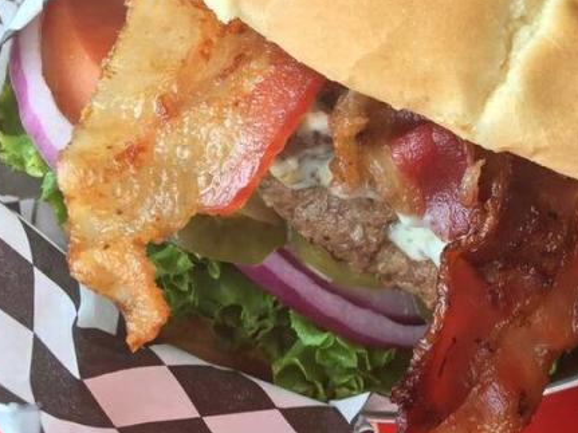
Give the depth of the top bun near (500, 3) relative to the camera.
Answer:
Approx. 11.5 inches.
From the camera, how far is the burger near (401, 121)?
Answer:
Approx. 11.9 inches.
